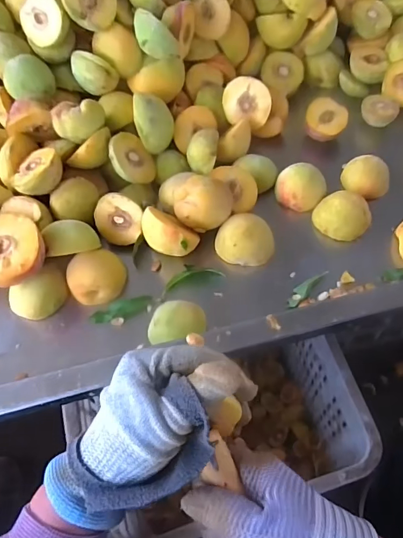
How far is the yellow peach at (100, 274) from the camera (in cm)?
44.8
